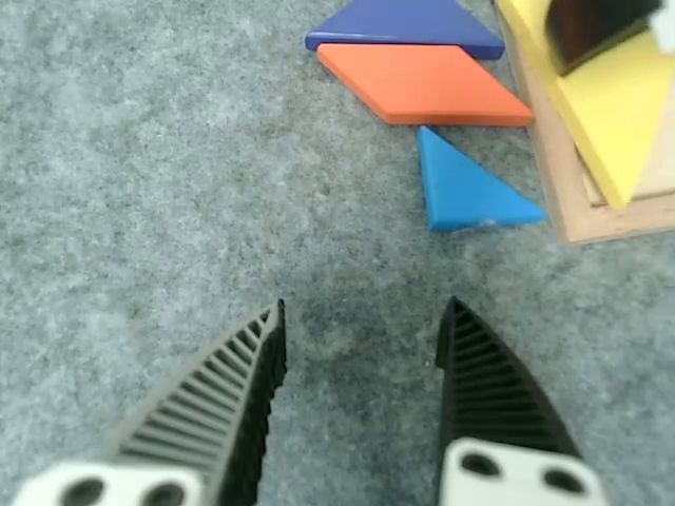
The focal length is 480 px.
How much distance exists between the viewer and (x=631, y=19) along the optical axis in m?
0.109

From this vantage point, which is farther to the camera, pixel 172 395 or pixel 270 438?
pixel 270 438

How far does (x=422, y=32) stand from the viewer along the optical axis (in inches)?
6.32

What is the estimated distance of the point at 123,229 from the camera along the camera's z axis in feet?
0.513

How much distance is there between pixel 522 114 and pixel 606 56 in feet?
0.103

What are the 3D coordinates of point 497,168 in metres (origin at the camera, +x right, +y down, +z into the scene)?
(0.053, -0.029, 0.158)

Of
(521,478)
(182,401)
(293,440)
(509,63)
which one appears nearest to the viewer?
(521,478)

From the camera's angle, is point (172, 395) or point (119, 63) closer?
point (172, 395)

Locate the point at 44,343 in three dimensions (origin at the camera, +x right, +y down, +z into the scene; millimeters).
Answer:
(-91, 27, 149)

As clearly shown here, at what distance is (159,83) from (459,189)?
0.360 feet

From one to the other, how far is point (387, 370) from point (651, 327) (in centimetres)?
8.1

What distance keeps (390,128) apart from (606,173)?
6.9 cm

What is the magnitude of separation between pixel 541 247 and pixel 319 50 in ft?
0.321

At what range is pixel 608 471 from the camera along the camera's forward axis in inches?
5.38

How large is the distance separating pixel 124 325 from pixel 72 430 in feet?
0.111

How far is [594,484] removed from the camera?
7.0 cm

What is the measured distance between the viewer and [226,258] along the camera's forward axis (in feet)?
0.503

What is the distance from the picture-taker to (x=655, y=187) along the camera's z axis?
0.152 m

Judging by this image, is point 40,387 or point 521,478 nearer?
point 521,478

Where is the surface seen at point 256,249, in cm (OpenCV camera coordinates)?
(-2.6, -0.2, 15.4)

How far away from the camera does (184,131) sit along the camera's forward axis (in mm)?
164

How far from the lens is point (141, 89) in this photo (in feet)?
0.550

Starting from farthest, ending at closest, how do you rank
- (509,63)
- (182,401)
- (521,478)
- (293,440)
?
(509,63)
(293,440)
(182,401)
(521,478)
